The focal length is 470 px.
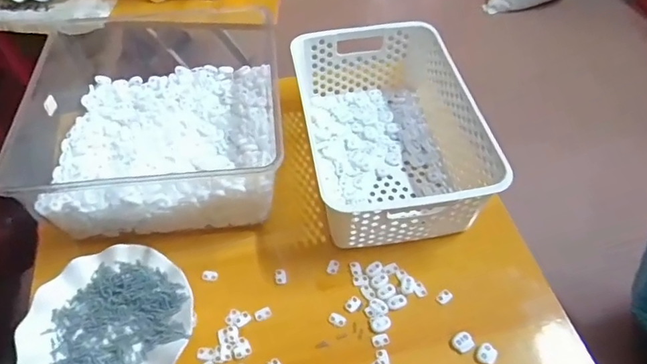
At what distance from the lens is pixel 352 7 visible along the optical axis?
76.24 inches

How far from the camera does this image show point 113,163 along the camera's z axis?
57.8cm

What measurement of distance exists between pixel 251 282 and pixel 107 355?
0.173 meters

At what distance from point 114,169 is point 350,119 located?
0.334 meters

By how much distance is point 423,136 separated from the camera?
68.0 centimetres

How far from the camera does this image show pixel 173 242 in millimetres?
601

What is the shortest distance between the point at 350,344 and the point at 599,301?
102.5 centimetres

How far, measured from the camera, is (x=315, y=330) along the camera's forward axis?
52.1cm

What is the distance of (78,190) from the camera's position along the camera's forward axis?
520mm

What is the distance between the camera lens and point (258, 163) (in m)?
0.572

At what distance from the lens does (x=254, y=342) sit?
0.510 meters

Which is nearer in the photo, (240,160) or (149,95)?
(240,160)

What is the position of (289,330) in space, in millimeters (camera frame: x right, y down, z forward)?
(-39, 164, 521)

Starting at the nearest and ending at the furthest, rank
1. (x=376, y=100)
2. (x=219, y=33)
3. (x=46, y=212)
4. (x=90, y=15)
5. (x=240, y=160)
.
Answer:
(x=46, y=212) < (x=240, y=160) < (x=376, y=100) < (x=90, y=15) < (x=219, y=33)

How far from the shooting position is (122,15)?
0.880 m

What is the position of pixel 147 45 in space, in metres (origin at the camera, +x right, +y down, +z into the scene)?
(-0.408, -0.314, 1.066)

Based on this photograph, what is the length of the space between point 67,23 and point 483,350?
0.879 meters

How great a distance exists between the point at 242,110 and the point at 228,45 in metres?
0.796

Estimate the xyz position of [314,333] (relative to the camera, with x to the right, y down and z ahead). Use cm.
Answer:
(-1.1, 16.7, 51.9)

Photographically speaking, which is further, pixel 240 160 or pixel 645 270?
pixel 645 270

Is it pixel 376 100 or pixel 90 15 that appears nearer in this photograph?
pixel 376 100

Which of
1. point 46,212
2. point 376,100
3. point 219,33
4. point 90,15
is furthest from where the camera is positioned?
point 219,33

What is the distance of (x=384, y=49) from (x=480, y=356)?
1.416 feet
